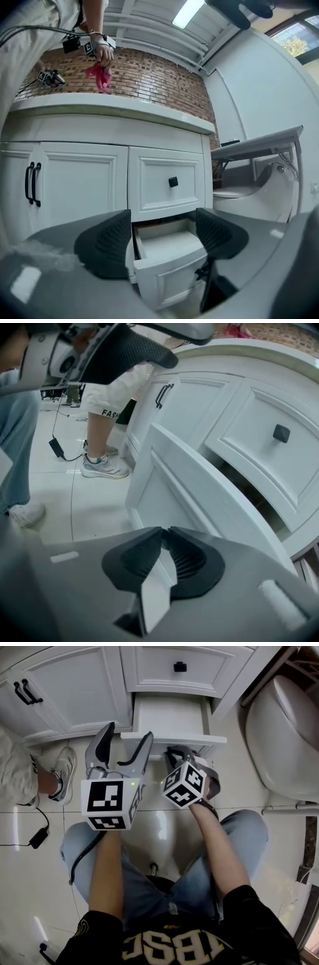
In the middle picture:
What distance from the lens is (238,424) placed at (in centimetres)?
14.0

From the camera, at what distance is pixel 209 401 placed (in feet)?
0.596

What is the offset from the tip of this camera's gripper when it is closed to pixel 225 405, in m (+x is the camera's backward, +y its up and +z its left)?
(-0.045, 0.233, -0.152)

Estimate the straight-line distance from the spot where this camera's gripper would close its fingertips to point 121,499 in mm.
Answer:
434

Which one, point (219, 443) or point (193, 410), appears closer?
point (219, 443)

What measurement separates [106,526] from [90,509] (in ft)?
0.388

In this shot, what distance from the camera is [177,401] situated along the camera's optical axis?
269mm

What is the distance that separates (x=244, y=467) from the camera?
13.9 cm

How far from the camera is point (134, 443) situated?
511mm

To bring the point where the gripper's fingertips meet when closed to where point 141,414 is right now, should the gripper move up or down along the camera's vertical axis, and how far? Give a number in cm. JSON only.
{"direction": "up", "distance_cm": 44.3}

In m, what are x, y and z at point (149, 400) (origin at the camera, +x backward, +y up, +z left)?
(-0.401, 0.425, 0.060)

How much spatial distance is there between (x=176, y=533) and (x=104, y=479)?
0.569 m

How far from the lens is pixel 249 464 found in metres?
0.131

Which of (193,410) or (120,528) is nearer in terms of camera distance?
(193,410)

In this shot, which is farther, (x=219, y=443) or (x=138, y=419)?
(x=138, y=419)

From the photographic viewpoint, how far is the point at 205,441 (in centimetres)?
20.3

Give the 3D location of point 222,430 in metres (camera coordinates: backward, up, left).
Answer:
(-0.168, 0.117, -0.140)

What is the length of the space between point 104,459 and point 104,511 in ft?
0.984

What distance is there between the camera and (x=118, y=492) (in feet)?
1.672

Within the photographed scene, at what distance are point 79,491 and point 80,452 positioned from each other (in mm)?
391

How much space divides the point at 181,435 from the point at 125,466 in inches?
19.91

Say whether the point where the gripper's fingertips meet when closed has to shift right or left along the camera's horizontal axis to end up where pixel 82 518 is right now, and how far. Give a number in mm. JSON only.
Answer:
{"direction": "left", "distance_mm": 350}

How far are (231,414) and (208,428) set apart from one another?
0.062 meters

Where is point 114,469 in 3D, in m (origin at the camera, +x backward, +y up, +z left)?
(-0.565, 0.084, 0.281)

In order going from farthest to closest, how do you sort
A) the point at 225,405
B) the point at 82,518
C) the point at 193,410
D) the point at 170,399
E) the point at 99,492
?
the point at 99,492 → the point at 82,518 → the point at 170,399 → the point at 193,410 → the point at 225,405

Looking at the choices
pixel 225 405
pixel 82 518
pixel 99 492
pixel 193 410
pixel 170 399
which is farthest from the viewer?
pixel 99 492

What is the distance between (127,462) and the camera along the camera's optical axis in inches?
27.66
